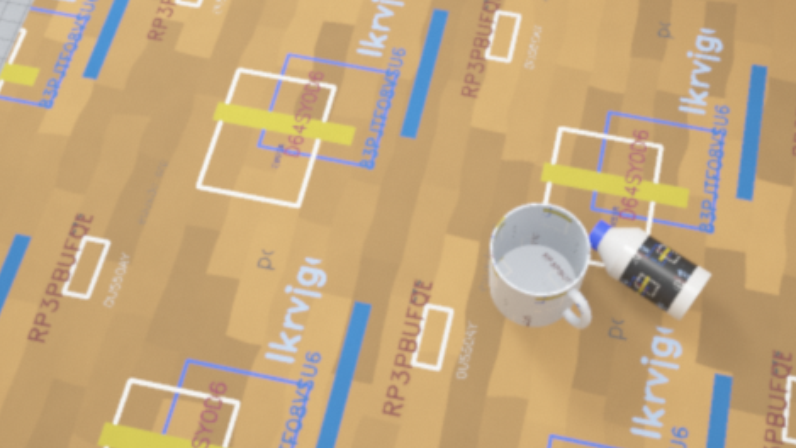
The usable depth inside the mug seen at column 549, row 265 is 9.5 centimetres.
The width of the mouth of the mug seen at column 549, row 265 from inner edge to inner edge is 9.1 centimetres.
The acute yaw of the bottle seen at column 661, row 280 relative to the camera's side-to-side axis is 38°.
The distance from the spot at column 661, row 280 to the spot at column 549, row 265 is 12.1 centimetres.
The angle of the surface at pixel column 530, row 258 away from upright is 90°.
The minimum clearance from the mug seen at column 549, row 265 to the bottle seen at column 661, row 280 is 1.7 centimetres.
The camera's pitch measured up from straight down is 25°.
